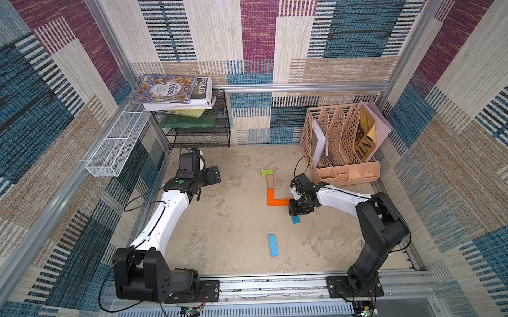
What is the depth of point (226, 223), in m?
0.923
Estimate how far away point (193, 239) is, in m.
0.879
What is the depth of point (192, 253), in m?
0.841
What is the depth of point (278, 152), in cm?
119.6
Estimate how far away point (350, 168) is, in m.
1.010
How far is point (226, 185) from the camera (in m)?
1.055
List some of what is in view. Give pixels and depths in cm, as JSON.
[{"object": "yellow black magazine", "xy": [365, 141], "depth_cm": 99.5}, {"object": "black wire shelf rack", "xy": [179, 138], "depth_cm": 121.0}, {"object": "pink desk file organizer", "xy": [331, 154], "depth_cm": 115.0}, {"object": "aluminium base rail", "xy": [406, 289], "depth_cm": 75.7}, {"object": "white box in organizer", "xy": [318, 139], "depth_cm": 96.0}]
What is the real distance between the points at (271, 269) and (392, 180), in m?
0.727
